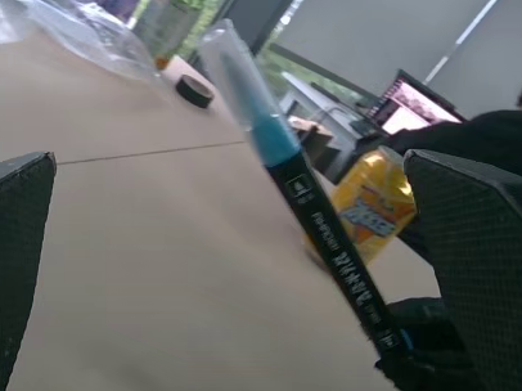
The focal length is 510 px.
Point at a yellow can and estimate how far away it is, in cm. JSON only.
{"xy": [372, 200], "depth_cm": 41.0}
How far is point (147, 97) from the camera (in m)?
0.543
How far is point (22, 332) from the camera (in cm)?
8.3
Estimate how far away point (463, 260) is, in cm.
8.1
